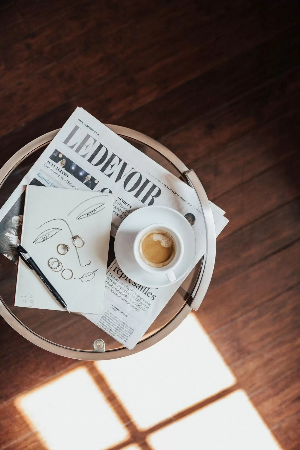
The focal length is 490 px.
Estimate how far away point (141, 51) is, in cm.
106.8
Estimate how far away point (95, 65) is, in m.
1.065
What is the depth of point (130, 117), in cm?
106.3
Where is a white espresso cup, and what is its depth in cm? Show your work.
Pixel: (167, 266)
Opposite edges: (146, 227), (175, 281)
Size in the image = √((175 - 146)² + (281 - 227)²) = 61 px
Actual size ≈ 10.1 cm
Distance = focal length · actual size / size in the image = 490 · 10.1 / 61 = 81.1 cm
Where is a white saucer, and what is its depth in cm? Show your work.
Pixel: (133, 230)
Opposite edges: (122, 270), (184, 217)
Size in the image = √((184 - 122)² + (270 - 217)²) = 82 px
Actual size ≈ 13.7 cm
Distance = focal length · actual size / size in the image = 490 · 13.7 / 82 = 81.9 cm
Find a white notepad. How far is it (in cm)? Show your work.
Pixel: (60, 229)
Opposite edges: (61, 309), (69, 190)
Size in the image = √((69 - 61)² + (309 - 190)²) = 119 px
Actual size ≈ 20.5 cm
Distance = focal length · actual size / size in the image = 490 · 20.5 / 119 = 84.4 cm
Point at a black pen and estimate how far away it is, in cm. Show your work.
Pixel: (40, 274)
Opposite edges: (16, 244), (69, 311)
Size in the image = √((69 - 16)² + (311 - 244)²) = 85 px
Actual size ≈ 14.4 cm
Distance = focal length · actual size / size in the image = 490 · 14.4 / 85 = 83.0 cm
